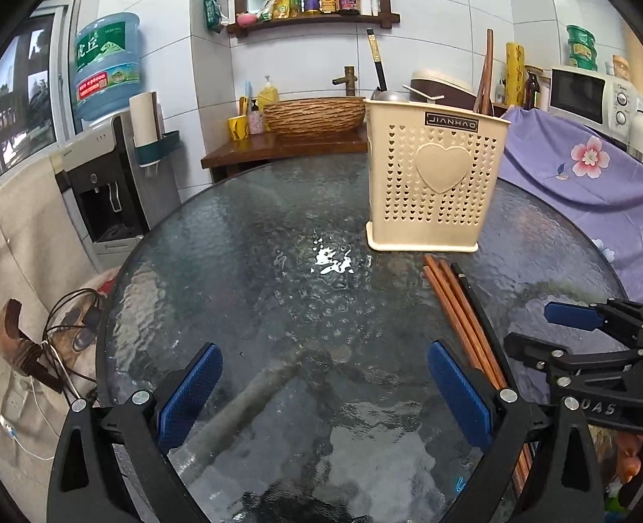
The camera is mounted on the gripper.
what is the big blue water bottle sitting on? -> it's sitting on top of the water dispenser.
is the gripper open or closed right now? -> the gripper looks open.
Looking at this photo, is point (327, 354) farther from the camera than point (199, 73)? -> No
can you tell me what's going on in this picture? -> grippers with blue pads reach over a round glass table that has a cream utensil holder and some chopsticks on it, with a water dispenser, shelves and a microwave in the background.
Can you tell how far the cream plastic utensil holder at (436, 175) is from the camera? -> 21.6 cm
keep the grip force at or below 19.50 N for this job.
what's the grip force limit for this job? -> 19.50 N
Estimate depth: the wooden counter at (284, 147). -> 76.6 cm
